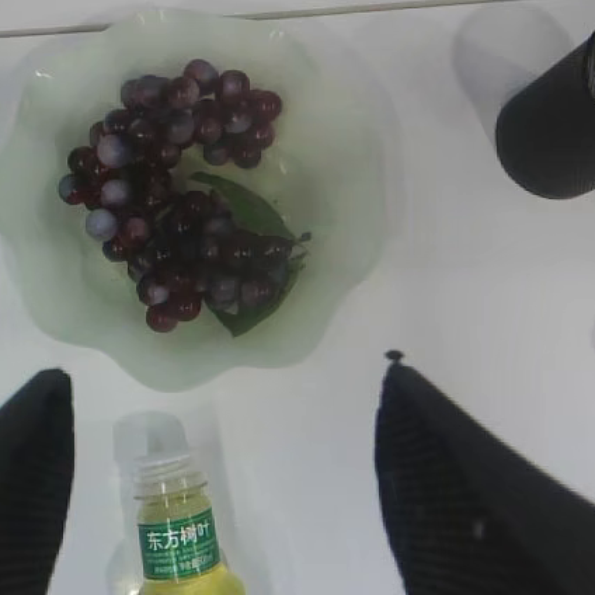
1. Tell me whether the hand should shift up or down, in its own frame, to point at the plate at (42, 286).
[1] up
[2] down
2
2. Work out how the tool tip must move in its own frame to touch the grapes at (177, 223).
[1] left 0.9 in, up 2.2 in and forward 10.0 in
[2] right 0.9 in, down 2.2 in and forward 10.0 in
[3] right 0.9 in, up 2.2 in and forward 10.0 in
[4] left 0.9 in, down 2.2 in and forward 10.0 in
4
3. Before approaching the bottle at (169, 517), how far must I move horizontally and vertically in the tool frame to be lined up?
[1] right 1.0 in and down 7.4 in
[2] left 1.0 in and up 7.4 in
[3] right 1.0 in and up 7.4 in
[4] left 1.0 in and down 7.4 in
4
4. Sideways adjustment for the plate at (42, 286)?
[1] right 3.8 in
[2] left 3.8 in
2
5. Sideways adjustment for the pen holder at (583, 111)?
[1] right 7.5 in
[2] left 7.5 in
1
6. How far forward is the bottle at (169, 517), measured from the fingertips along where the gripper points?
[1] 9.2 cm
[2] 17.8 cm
2
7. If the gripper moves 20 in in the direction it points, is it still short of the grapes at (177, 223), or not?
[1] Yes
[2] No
2
